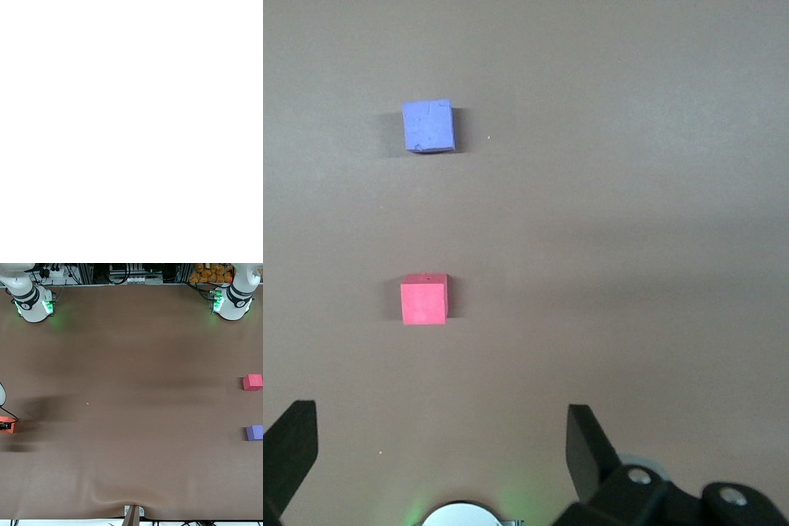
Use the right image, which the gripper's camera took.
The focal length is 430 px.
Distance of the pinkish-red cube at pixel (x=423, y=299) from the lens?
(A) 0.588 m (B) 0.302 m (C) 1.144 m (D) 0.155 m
A
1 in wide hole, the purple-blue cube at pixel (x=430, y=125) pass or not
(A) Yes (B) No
B
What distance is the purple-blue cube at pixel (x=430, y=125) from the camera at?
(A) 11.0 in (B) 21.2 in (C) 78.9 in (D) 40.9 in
B
